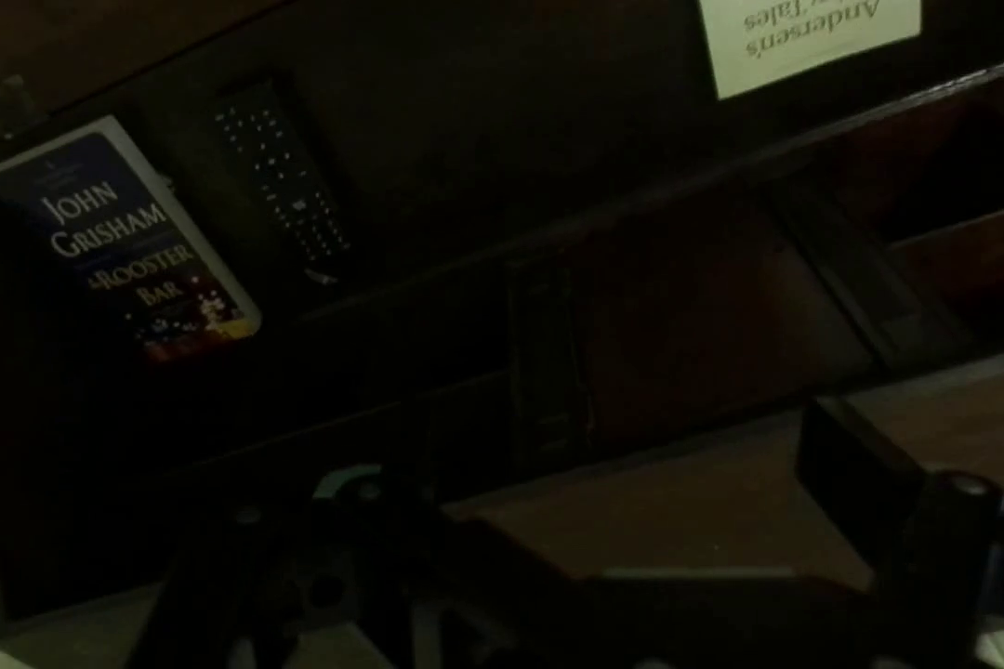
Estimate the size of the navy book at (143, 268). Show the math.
Physical size ≈ 19.1 cm
Edge pixels: (45, 144), (207, 348)
Apparent size = √((207 - 45)² + (348 - 144)²) = 260 px
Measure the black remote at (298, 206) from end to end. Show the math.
Physical size ≈ 15.7 cm
Edge pixels: (237, 92), (338, 280)
Apparent size = √((338 - 237)² + (280 - 92)²) = 213 px
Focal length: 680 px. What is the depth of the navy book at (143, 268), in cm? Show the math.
Distance = focal length × physical size / apparent size = 680 × 19.1 / 260 = 50.0 cm
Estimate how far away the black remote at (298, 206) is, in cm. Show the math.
Distance = focal length × physical size / apparent size = 680 × 15.7 / 213 = 50.1 cm
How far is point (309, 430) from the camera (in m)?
0.505
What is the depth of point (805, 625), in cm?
8.6
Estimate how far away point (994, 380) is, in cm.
31.2
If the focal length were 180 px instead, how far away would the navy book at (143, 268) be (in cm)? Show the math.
Distance = focal length × physical size / apparent size = 180 × 19.1 / 260 = 13.2 cm
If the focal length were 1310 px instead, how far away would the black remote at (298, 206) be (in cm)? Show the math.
Distance = focal length × physical size / apparent size = 1310 × 15.7 / 213 = 96.6 cm
